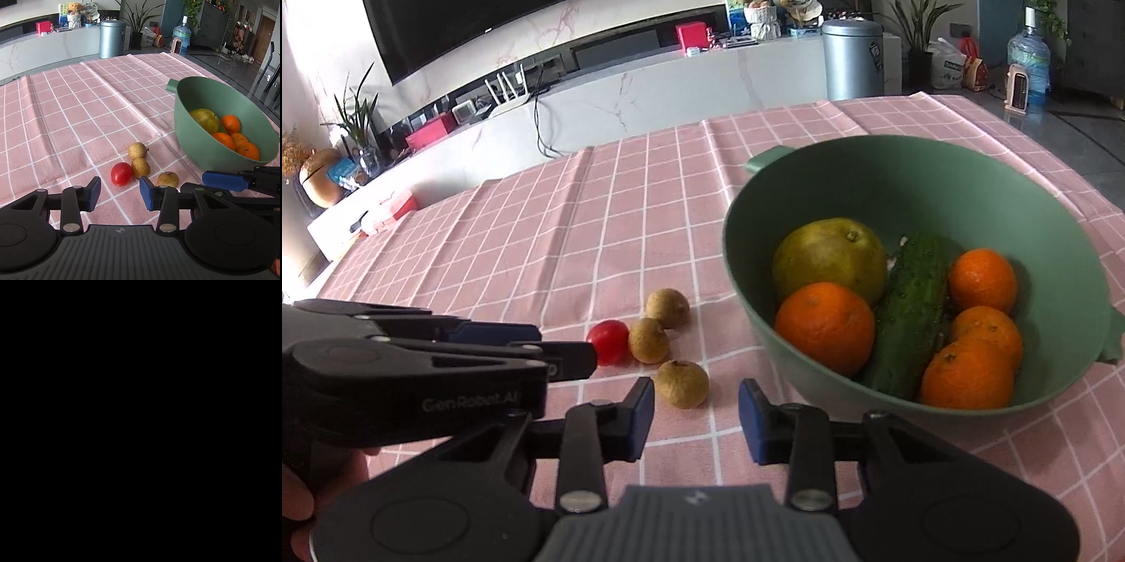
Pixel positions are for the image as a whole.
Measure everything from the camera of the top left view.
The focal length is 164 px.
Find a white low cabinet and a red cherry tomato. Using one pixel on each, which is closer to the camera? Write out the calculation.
White low cabinet: at (31, 53), depth ~ 117.6 cm
Red cherry tomato: at (121, 177), depth ~ 18.6 cm
Depths: 18.6 < 117.6
Closer: red cherry tomato
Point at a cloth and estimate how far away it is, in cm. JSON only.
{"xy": [53, 117], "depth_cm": 27.3}
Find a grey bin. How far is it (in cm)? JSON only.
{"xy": [112, 38], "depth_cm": 130.8}
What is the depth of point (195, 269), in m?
0.03
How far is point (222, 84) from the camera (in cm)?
26.5
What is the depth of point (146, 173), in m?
0.20
